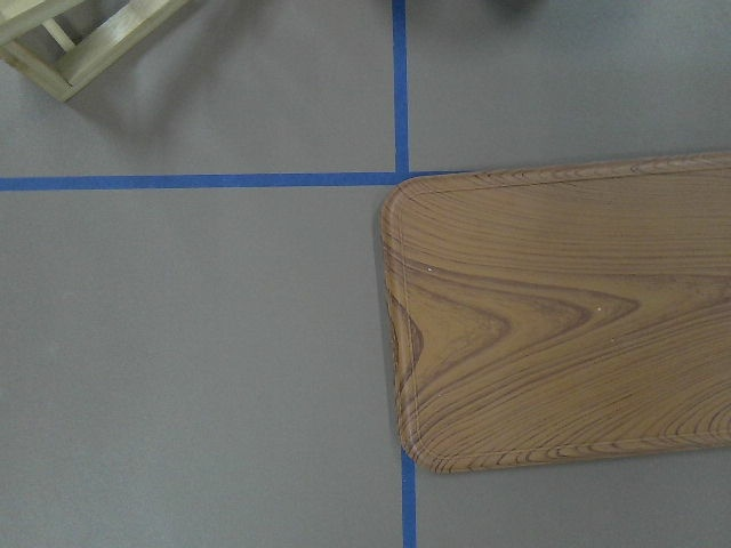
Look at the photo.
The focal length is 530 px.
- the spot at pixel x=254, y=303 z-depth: 0.401 meters
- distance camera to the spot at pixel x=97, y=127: 0.405 meters
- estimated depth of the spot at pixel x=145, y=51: 0.408 meters
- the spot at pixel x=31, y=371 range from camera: 0.397 meters
